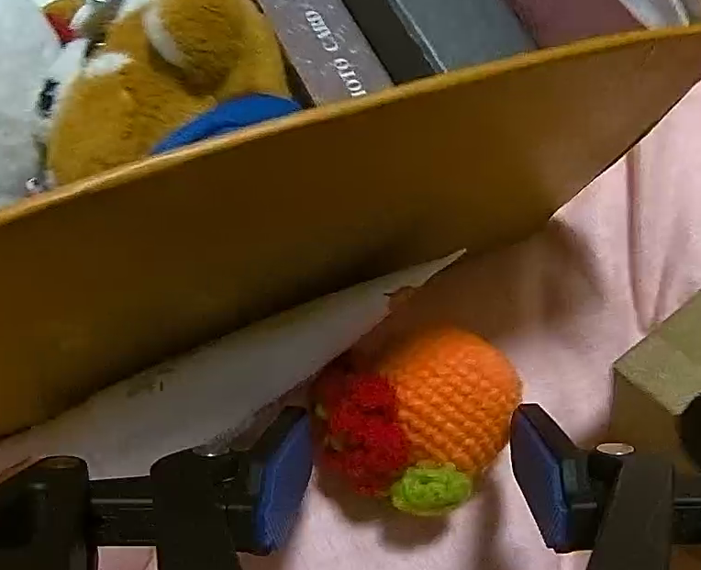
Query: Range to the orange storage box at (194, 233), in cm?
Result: Approximately 11.5 cm
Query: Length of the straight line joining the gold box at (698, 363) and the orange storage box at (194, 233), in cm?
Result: Approximately 12.1 cm
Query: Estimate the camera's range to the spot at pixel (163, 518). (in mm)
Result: Approximately 83 mm
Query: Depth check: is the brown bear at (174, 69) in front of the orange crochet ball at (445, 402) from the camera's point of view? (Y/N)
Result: Y
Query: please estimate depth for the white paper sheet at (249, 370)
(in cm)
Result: Approximately 15.5 cm
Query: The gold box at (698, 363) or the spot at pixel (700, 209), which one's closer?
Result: The gold box at (698, 363)
